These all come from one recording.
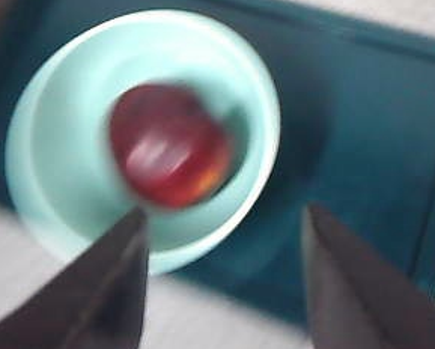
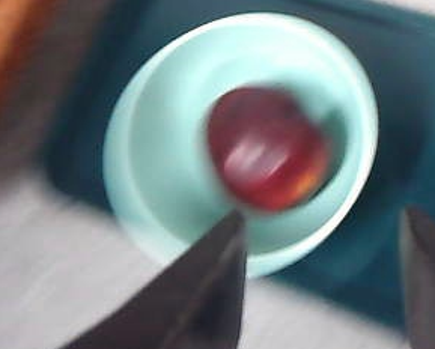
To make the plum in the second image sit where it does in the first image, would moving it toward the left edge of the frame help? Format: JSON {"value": "yes"}
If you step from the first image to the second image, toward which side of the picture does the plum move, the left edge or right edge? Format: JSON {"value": "right edge"}
